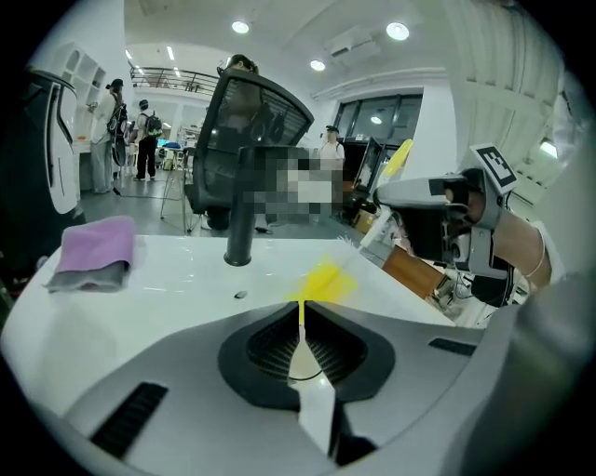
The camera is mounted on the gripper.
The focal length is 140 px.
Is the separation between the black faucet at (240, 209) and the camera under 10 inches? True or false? true
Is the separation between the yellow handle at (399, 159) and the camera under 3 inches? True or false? false
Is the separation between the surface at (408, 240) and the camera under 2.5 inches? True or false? false
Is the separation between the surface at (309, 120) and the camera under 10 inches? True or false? false
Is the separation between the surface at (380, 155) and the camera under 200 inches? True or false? true
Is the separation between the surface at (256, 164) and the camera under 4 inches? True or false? false
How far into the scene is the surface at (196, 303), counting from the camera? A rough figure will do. roughly 5 inches
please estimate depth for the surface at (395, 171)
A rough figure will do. roughly 6 inches
